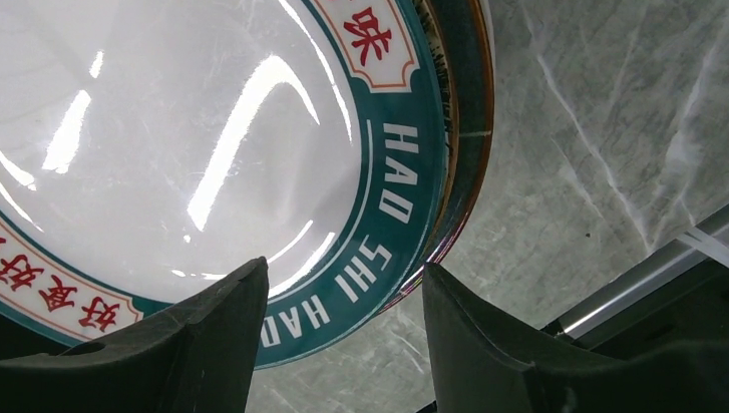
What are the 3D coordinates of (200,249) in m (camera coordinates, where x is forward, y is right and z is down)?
(0.185, -0.070, 0.018)

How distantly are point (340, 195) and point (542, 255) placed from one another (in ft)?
0.375

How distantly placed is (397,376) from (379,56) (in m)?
0.211

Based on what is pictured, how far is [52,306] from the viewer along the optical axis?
178 millimetres

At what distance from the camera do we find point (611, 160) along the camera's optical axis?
184 millimetres

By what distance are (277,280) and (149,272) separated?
58 mm

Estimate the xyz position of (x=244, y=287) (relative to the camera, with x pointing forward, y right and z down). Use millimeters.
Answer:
(116, -32, 22)

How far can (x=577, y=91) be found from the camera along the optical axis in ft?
0.559

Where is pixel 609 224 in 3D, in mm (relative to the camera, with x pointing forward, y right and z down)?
(200, 113, 8)

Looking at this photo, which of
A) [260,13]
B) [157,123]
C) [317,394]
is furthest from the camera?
[317,394]

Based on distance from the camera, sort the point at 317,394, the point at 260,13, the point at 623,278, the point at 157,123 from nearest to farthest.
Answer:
the point at 260,13, the point at 157,123, the point at 623,278, the point at 317,394

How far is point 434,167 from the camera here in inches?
5.14

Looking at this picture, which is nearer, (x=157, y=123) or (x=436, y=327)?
(x=436, y=327)

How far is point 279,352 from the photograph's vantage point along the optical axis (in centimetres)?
18.2

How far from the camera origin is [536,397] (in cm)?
5.1

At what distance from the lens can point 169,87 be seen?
16.0cm

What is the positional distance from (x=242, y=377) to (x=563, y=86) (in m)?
0.154

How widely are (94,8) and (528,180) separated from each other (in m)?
0.180

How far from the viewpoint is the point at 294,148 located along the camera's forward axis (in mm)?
160

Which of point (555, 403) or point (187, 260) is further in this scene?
point (187, 260)

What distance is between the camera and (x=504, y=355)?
69 millimetres

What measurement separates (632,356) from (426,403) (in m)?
0.125

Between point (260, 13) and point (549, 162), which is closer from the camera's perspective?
point (260, 13)
